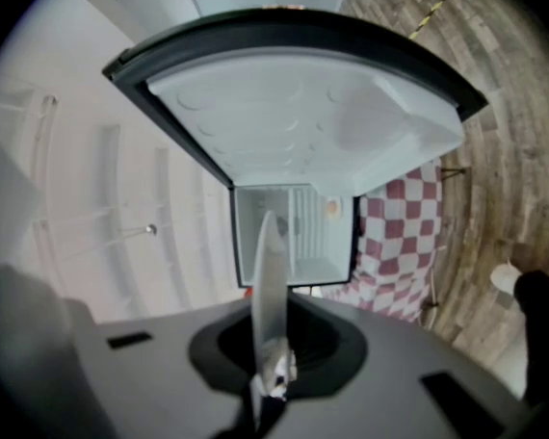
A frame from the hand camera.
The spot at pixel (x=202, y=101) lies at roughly 5 in from the camera.
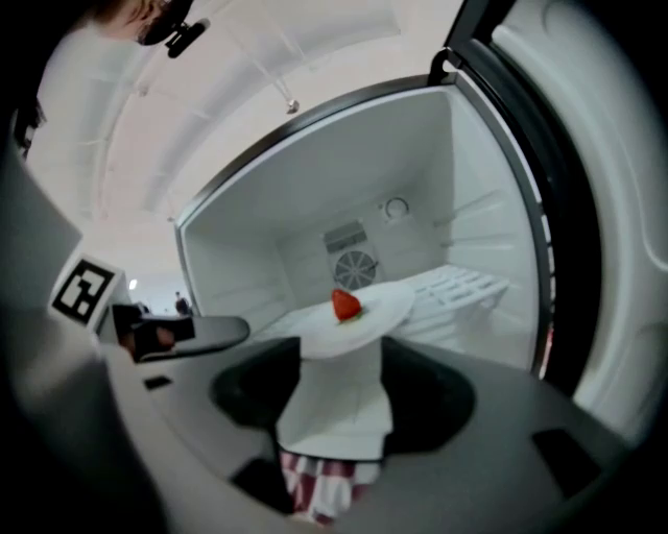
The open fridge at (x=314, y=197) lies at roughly 9 in from the camera.
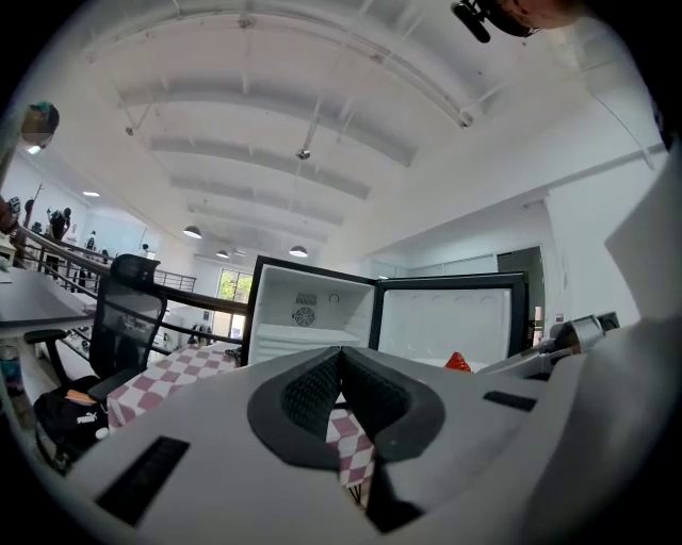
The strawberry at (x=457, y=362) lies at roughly 5 in from the camera.
